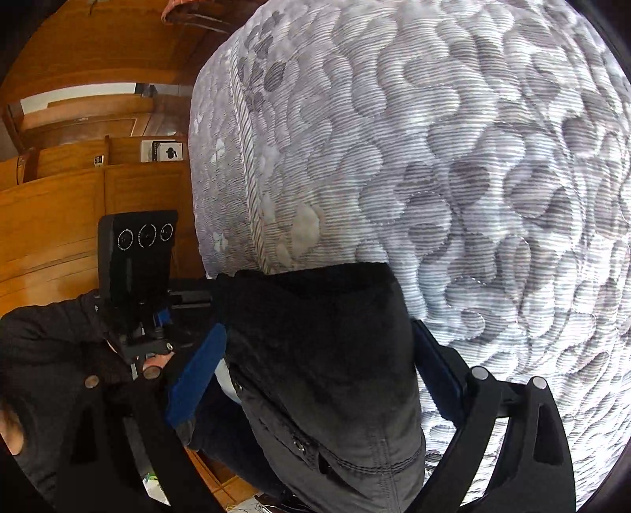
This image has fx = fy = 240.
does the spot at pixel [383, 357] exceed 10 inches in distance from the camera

no

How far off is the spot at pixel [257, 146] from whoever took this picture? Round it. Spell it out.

seven inches

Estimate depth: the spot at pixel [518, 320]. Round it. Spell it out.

three inches

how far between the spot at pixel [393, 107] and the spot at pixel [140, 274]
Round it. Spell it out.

nine inches

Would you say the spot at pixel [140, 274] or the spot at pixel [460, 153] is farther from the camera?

the spot at pixel [140, 274]

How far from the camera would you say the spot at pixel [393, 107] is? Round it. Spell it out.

four inches

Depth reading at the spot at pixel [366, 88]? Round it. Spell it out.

four inches

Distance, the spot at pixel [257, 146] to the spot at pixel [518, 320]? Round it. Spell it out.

eight inches

